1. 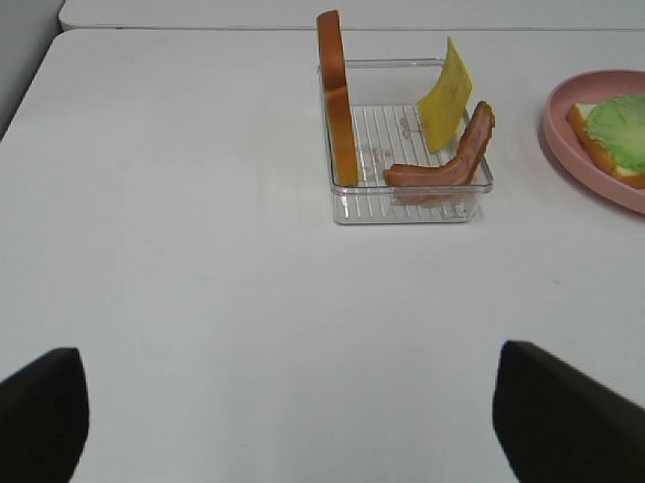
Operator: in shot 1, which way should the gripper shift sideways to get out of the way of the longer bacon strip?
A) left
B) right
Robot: A
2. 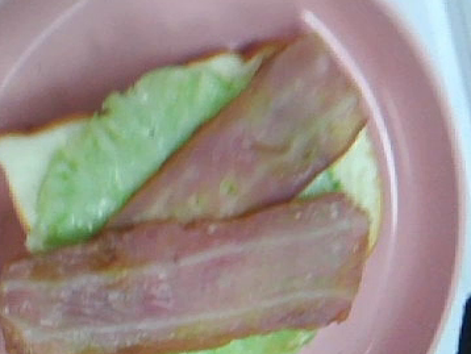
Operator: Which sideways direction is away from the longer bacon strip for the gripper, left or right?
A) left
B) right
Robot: B
